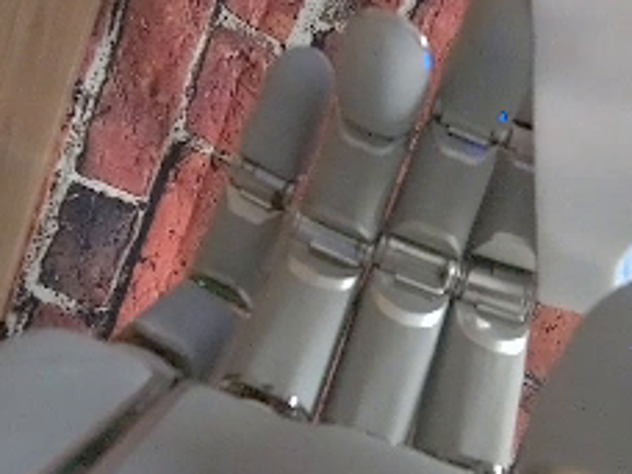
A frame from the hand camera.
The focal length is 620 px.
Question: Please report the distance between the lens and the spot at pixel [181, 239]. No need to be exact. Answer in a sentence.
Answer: The spot at pixel [181, 239] is at a depth of 0.55m.

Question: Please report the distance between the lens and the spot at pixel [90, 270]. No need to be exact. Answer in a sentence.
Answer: The spot at pixel [90, 270] is at a depth of 0.54m.

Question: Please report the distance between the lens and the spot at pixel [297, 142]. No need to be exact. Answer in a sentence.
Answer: The spot at pixel [297, 142] is at a depth of 0.12m.

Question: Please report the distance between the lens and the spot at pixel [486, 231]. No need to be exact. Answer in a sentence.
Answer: The spot at pixel [486, 231] is at a depth of 0.11m.

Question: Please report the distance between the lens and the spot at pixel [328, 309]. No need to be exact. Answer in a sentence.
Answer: The spot at pixel [328, 309] is at a depth of 0.11m.

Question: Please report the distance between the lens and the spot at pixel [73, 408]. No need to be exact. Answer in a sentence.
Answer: The spot at pixel [73, 408] is at a depth of 0.07m.

